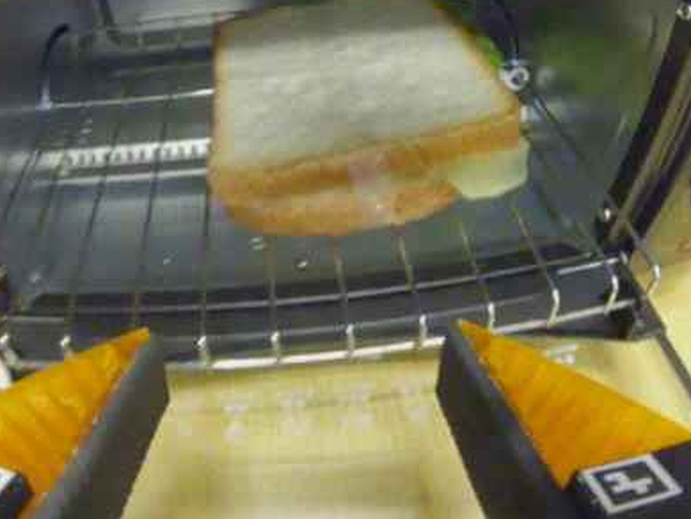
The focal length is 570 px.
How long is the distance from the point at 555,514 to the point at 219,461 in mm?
143

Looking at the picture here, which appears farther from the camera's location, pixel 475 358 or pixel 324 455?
pixel 324 455

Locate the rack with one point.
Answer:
[151, 249]

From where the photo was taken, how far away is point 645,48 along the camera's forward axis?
154mm

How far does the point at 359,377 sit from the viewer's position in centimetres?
22.3

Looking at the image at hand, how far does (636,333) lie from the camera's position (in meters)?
0.20

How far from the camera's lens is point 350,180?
0.16 metres

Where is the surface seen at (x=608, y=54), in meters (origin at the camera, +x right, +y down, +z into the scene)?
(0.096, -0.077, 0.176)

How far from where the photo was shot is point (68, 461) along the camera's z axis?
0.311ft

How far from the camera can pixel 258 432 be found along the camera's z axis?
20.5 centimetres

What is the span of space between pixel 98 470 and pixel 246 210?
0.308 ft

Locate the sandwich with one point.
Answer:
(365,109)

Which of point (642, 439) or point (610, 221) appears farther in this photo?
point (610, 221)

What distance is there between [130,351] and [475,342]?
0.09 metres

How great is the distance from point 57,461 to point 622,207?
0.19 m

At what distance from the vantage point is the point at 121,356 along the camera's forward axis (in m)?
0.14

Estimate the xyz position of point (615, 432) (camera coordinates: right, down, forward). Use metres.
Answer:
(0.053, 0.044, 0.101)

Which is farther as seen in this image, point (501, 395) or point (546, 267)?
point (546, 267)

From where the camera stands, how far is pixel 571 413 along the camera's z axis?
0.11 metres

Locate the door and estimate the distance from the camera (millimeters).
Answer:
(292, 491), 188 millimeters
